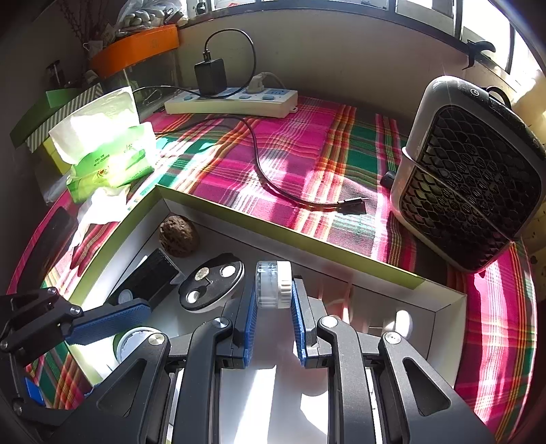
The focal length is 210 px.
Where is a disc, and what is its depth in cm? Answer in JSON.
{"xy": [212, 282], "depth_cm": 11.5}
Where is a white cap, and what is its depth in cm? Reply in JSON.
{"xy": [273, 283], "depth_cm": 10.5}
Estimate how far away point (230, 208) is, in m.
0.129
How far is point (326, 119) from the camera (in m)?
0.280
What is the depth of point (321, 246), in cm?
11.6
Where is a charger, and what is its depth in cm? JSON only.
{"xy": [211, 77], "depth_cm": 28.0}
